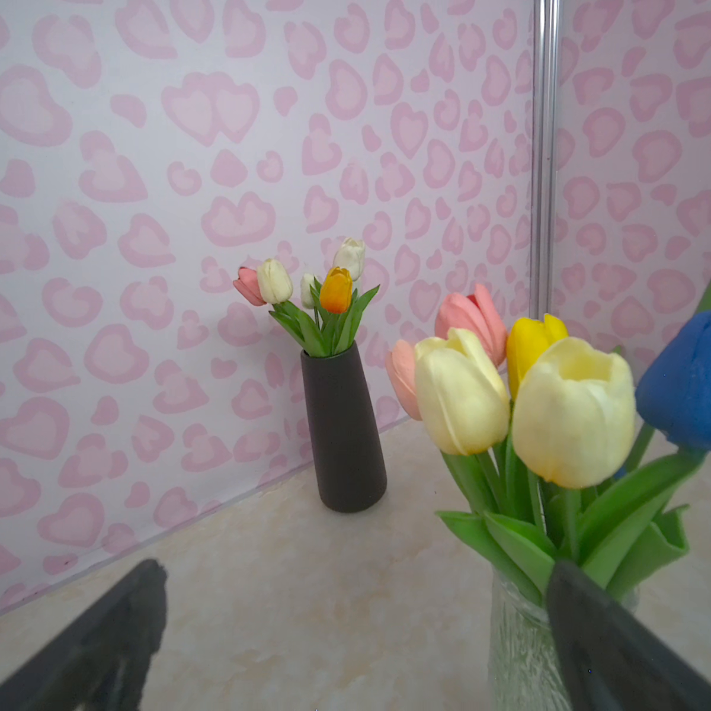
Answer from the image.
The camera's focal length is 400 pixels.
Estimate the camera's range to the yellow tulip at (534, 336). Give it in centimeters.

The yellow tulip at (534, 336) sits about 18.9cm away.

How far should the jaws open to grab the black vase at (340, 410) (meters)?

Looks like 0.085m.

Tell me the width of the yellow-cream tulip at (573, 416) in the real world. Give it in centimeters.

Approximately 3.5cm.

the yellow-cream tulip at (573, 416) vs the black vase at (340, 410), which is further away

The black vase is deeper.

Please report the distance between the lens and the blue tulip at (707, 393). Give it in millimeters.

Roughly 123mm from the viewpoint.

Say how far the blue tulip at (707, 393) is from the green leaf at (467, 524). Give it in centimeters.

About 8.7cm apart.

